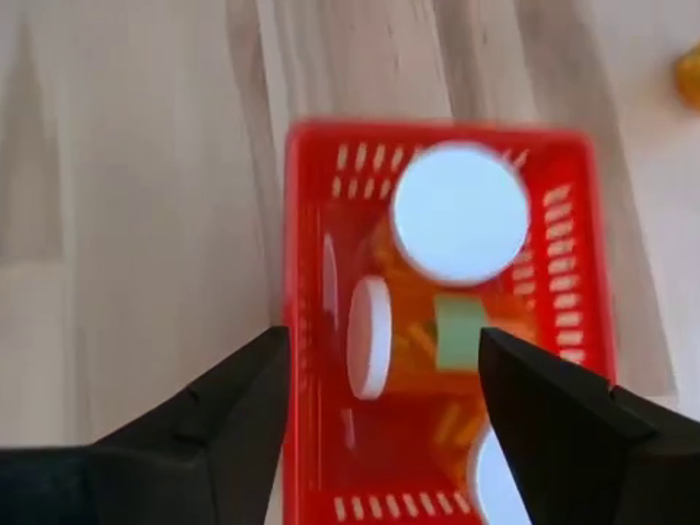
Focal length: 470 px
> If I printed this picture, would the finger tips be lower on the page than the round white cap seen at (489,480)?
No
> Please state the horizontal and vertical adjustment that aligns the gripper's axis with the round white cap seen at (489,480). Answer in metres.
Right: 0.032 m / down: 0.054 m
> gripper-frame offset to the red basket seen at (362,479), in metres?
Left: 0.004 m / down: 0.099 m / forward: 0.058 m
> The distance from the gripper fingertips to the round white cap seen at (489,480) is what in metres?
About 0.064 m
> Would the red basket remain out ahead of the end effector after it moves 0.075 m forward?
No
